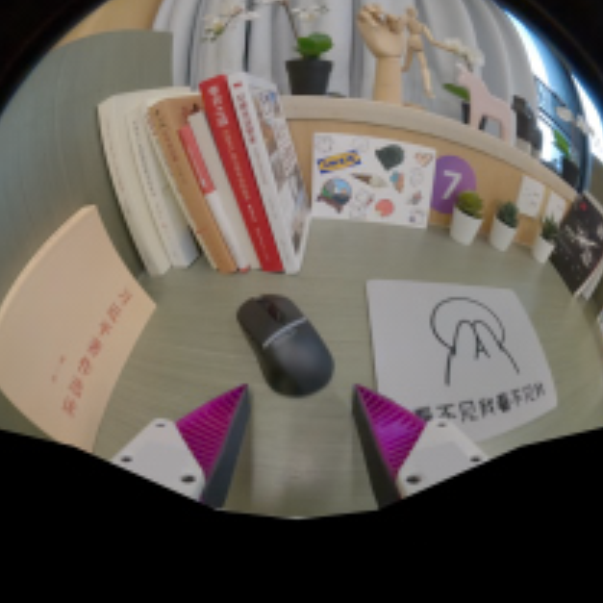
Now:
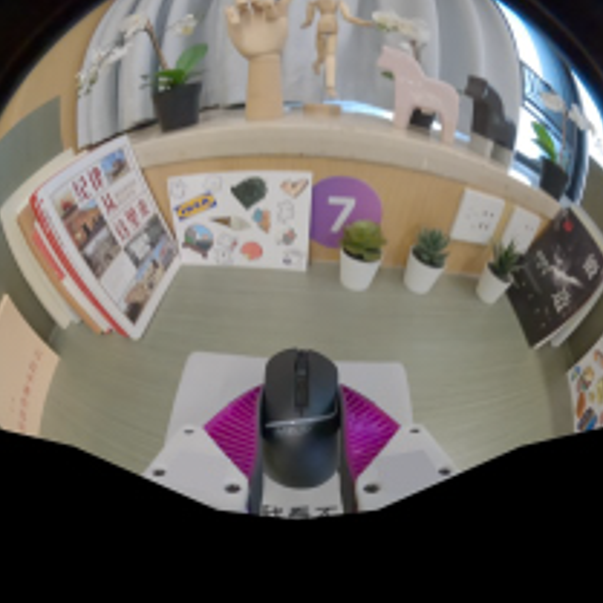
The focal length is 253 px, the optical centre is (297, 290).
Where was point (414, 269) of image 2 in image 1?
[498, 231]
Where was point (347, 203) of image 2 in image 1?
[456, 177]
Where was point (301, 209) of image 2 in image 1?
[427, 176]
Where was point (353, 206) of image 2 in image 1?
[459, 179]
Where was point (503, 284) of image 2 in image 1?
[550, 246]
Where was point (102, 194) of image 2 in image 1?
[272, 120]
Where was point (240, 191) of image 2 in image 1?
[383, 155]
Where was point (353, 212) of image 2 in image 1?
[459, 184]
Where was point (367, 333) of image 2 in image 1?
[485, 270]
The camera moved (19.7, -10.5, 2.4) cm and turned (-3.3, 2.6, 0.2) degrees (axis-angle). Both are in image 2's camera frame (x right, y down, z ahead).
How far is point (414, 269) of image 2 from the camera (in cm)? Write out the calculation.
In image 1: (498, 231)
Lens distortion: too large to triangulate
Depth by eye ~ 33.7 cm
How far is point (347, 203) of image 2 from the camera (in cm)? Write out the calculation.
In image 1: (456, 177)
Lens distortion: too large to triangulate
Depth by eye ~ 32.4 cm
